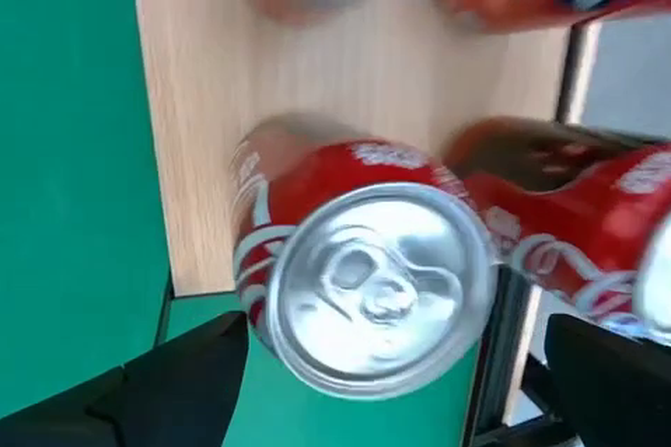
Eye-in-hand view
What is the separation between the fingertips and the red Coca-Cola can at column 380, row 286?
1.3 cm
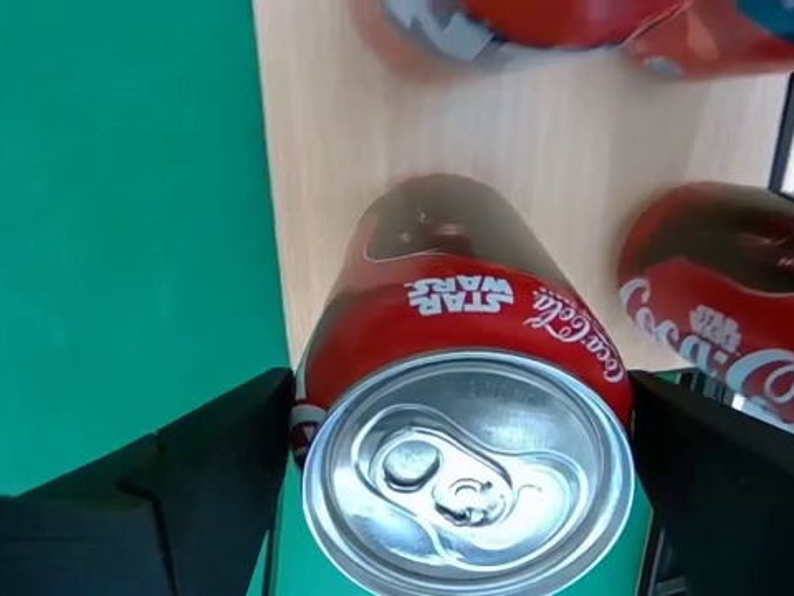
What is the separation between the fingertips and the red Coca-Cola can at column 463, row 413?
1.8 cm
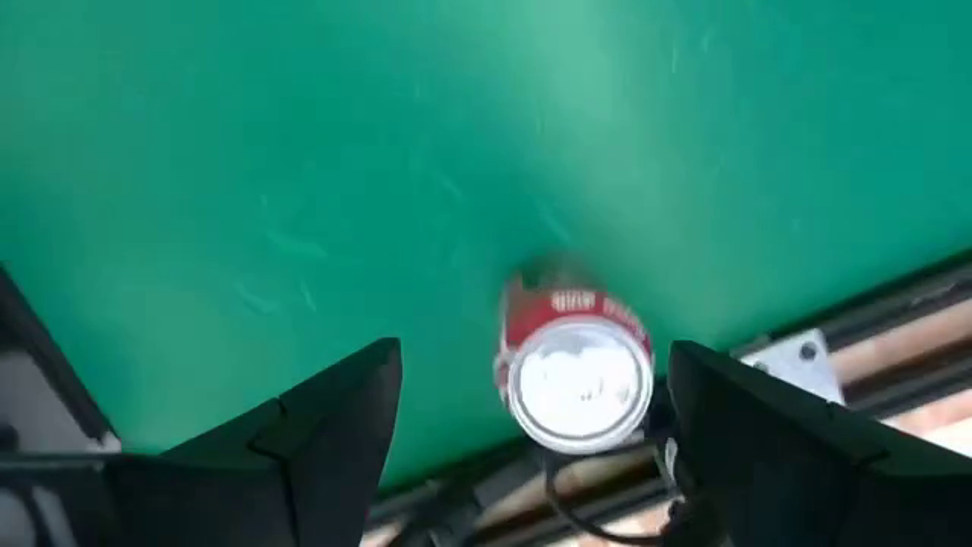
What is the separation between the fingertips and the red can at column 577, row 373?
8.5 cm
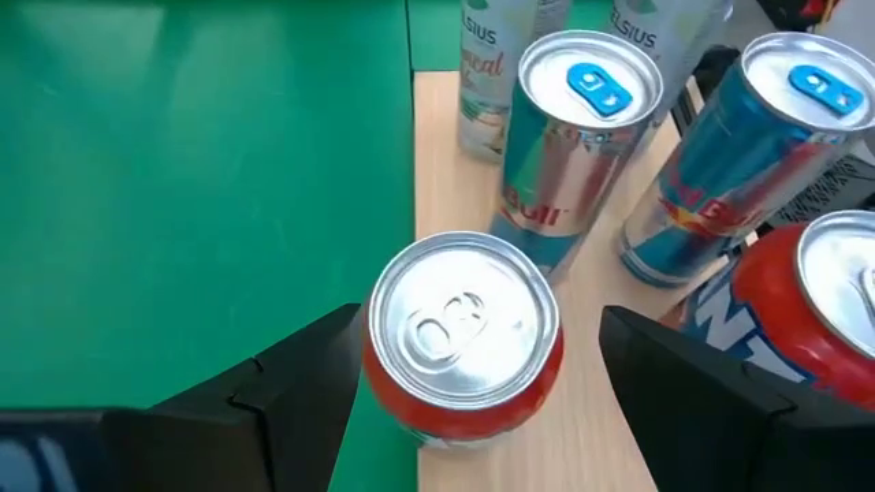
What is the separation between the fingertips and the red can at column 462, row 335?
2.2 cm
